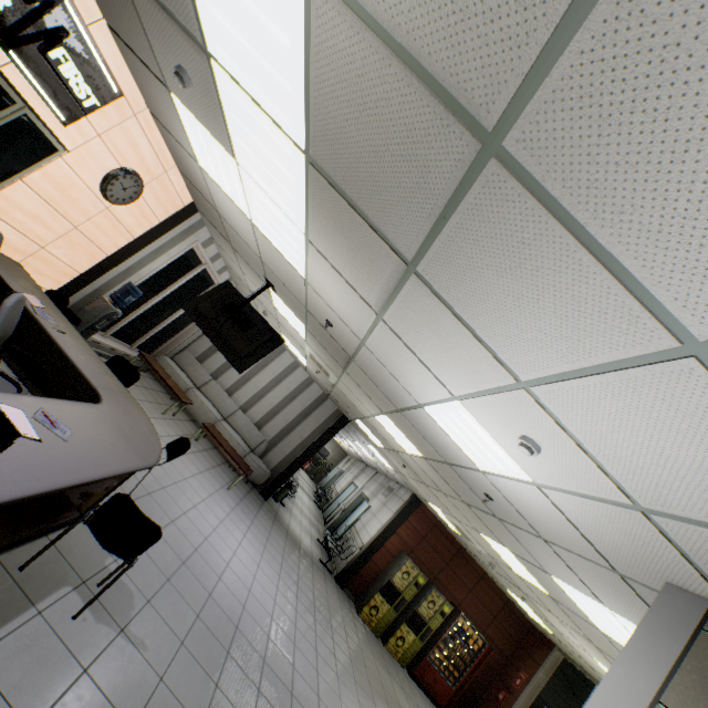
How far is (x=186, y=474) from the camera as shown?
6555mm

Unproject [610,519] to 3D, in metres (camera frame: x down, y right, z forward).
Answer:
(1.16, 1.80, 2.48)

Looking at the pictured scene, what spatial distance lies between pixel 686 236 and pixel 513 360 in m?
1.12

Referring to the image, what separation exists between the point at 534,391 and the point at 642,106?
1.53 meters

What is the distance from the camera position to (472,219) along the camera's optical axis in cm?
158

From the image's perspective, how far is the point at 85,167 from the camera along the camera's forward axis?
4.47 metres

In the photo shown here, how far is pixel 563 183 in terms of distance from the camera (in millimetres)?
1171

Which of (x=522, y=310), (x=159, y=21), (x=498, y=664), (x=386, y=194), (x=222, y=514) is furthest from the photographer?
(x=498, y=664)

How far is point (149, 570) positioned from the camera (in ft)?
12.2

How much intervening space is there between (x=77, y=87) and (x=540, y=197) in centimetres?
482

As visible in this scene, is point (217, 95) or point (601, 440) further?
point (217, 95)

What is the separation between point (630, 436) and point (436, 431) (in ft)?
8.80

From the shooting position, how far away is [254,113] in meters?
2.44

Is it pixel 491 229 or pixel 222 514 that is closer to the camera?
pixel 491 229

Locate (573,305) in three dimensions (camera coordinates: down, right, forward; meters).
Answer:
(-0.20, 0.92, 1.48)

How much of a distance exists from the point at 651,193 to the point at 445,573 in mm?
11747

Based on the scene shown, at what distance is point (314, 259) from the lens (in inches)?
138

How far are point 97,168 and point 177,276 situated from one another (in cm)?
351

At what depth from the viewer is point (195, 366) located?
10438 millimetres

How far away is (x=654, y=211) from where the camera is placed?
1.03 m

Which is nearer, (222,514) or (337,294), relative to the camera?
(337,294)

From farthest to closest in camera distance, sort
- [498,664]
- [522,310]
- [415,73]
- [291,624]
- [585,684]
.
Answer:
[498,664] → [585,684] → [291,624] → [522,310] → [415,73]

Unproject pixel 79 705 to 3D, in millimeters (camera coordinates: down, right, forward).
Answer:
(2198, -1720, 2215)
